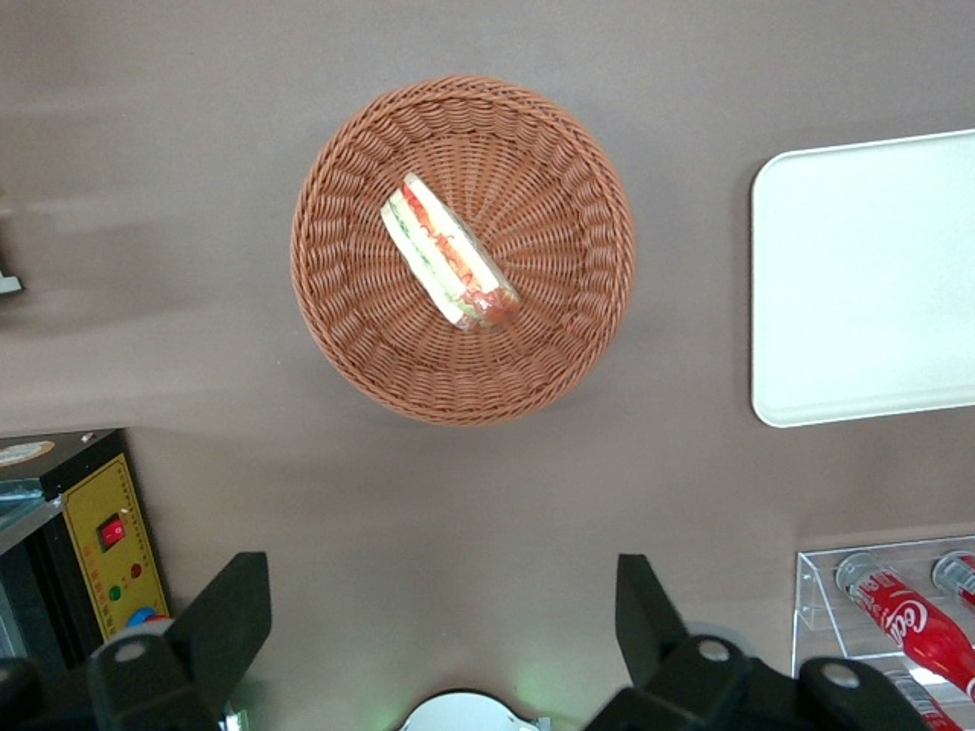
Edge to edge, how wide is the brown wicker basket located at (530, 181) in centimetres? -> I'd say 28.9 centimeters.
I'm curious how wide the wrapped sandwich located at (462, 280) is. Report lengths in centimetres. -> I'd say 5.3 centimeters.
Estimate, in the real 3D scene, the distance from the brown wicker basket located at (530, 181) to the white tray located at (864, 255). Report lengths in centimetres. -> 32.7 centimeters or so.
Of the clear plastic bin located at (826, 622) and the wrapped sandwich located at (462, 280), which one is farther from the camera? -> The clear plastic bin.
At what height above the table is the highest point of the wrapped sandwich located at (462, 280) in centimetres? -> Its top is 13.2 centimeters up.
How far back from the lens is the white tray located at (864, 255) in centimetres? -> Somewhere near 55.8 centimeters.
